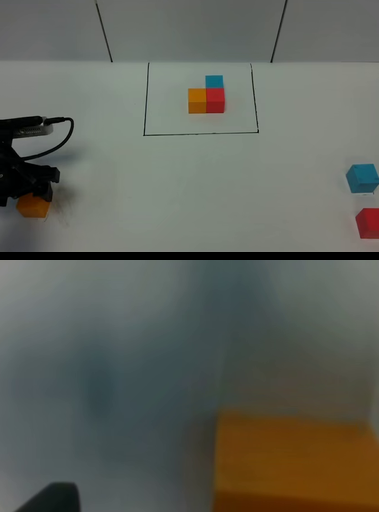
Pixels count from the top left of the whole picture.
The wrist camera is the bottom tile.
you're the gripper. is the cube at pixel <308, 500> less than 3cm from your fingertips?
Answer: yes
